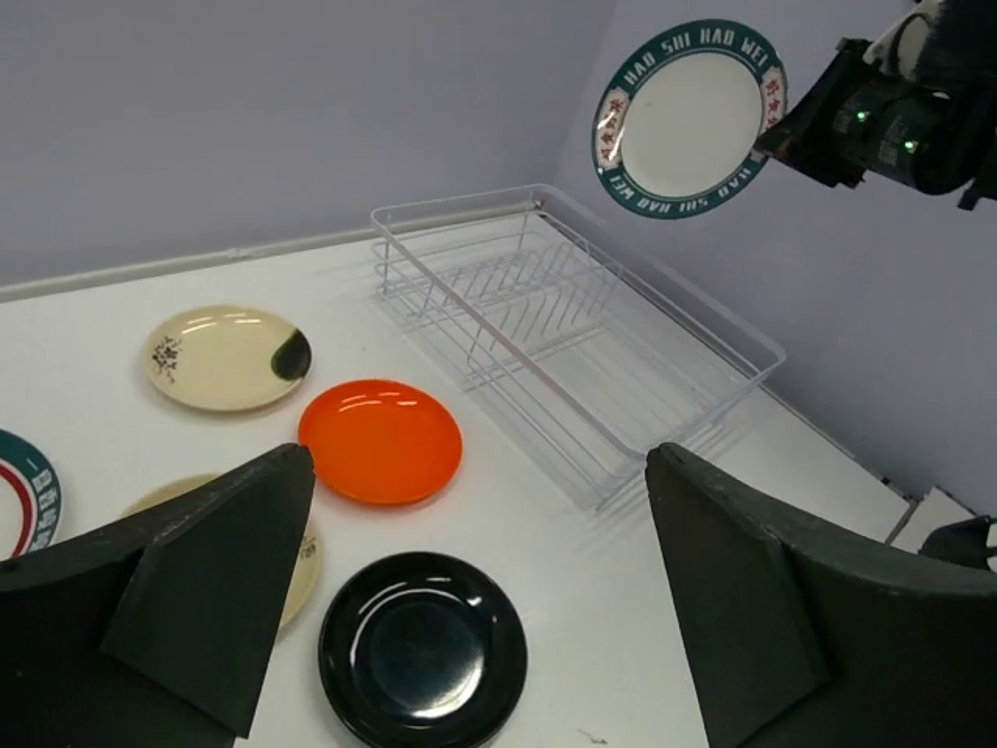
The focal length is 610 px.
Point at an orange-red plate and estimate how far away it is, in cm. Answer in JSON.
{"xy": [385, 444], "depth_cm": 56.8}
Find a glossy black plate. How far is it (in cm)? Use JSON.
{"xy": [424, 639], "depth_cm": 44.3}
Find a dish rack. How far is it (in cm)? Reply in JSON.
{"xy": [603, 362], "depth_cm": 76.9}
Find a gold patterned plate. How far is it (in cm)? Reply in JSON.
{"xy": [309, 568], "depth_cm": 45.5}
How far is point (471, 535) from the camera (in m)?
0.528
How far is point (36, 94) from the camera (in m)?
0.510
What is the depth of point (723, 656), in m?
0.101
